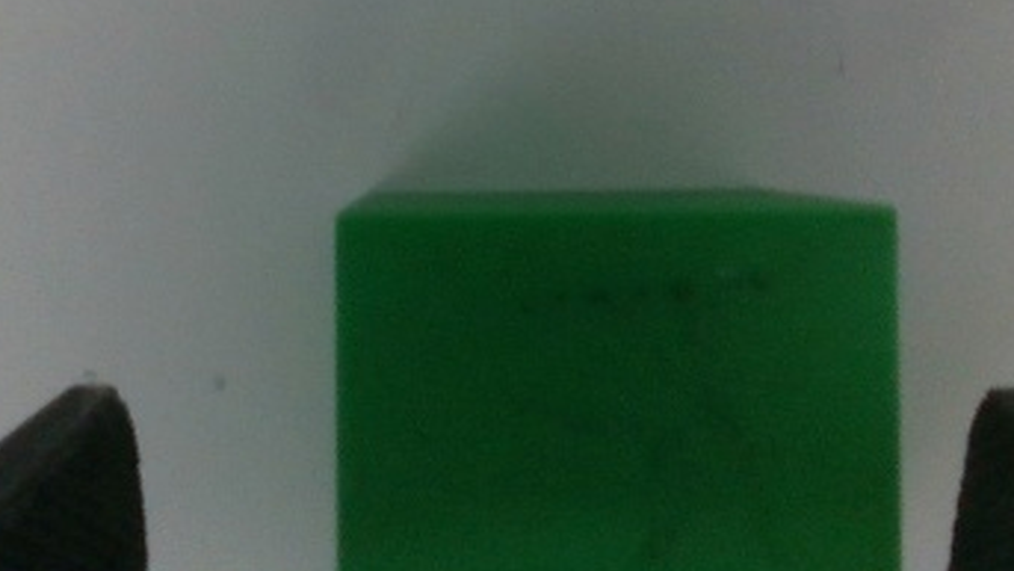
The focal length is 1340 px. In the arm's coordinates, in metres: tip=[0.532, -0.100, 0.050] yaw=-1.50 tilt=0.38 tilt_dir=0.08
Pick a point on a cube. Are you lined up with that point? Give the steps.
Cube: pixel (616, 424)
Spot straight below the gripper: (551, 495)
Offset right in the picture ≈ 0.005 m
Offset up in the picture ≈ 0.006 m
Picture right, in the arm's axes = (cos(yaw), sin(yaw)) = (cos(-1.50), sin(-1.50)) = (0.071, -0.997)
Picture up, in the arm's axes = (-sin(yaw), cos(yaw)) = (0.997, 0.071)
Move = offset right × picture right + offset up × picture up = 0.005 × (0.071, -0.997) + 0.006 × (0.997, 0.071) = (0.006, -0.005) m
Goal = tip + move = (0.532, -0.100) + (0.006, -0.005) = (0.538, -0.105) m
Length of the move = √(0.006² + (-0.005)²) = 0.008 m
Lined up (within 0.02 m)? 0.008 < 0.02, so yes
